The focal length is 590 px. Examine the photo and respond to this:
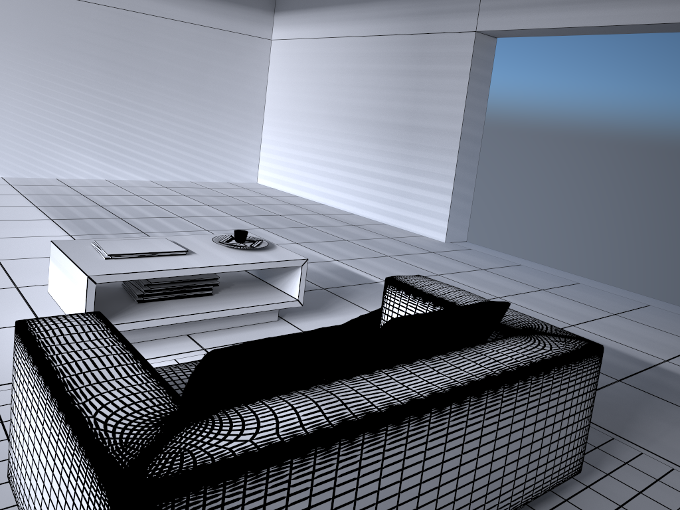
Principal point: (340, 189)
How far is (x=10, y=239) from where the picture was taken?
440 centimetres

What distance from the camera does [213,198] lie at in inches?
289

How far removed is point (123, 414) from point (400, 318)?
794mm

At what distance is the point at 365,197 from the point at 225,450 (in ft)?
20.2

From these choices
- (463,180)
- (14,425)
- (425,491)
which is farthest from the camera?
(463,180)

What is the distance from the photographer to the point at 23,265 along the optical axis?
3.82m

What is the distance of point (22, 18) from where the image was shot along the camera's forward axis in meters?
6.84

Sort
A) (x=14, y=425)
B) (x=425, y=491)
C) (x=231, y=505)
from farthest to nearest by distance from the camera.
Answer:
(x=14, y=425) > (x=425, y=491) > (x=231, y=505)

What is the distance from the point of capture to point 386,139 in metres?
6.98

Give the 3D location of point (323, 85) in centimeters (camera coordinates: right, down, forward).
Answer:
(-22, -141, 794)

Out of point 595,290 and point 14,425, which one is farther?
point 595,290

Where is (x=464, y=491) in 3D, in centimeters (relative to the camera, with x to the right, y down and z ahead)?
(34, 82, 160)

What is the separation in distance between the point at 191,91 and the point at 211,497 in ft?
25.3

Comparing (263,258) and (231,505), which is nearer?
(231,505)

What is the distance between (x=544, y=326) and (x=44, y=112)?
22.4 feet

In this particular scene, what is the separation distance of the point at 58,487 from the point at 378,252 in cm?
430

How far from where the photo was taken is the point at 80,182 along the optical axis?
7321 mm

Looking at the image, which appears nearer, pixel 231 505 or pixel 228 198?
pixel 231 505

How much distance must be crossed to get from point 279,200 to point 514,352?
6.09 metres

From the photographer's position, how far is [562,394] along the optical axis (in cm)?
186

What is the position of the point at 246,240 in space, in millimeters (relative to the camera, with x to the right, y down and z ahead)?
(-558, 304, 3502)

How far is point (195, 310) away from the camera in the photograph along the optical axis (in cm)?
298

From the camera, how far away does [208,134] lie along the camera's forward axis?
8.58 m
